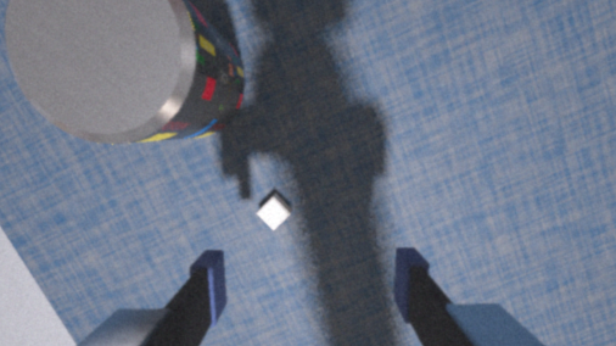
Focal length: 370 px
Which way is the can, left or right of the gripper jaws?
left
How far off are the gripper fingertips from the cube (inches)? Just the number.
3.7
How far in front of the tool tip does pixel (459, 6) sit along the tool axis, ignoring sideways offset (inches)? Just the number.
4.1
Compute the lateral displacement of pixel (251, 15) from the center of the fingertips. [inches]
left by 1.5
Is the fingertip distance to pixel (367, 249) shorter than 2.7 inches?
No.
How far should the hand move laterally to line up with pixel (459, 6) (inches)?
right by 3.8
in gripper frame, up/down to the can (inches)?
up by 3.7
